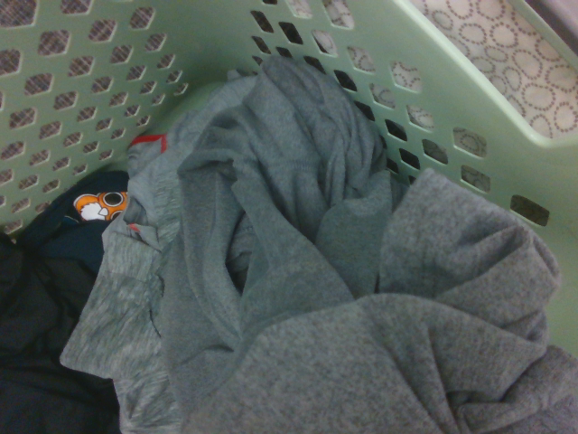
> How far apart, point to point, are the darker garment @ <36, 306> and the point at <104, 293>? Report lengths in centimeters. Digits only.
6.2
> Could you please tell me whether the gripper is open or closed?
Can't tell; no gripper is visible
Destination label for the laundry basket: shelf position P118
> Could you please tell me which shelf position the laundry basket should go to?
P118
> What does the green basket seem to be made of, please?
Plastic
> What's the depth of the darker garment @ <36, 306> in this frame? Report lengths in centimeters. Digits only.
52.3
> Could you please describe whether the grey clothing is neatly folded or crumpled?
The grey clothing is crumpled in a loose heap.
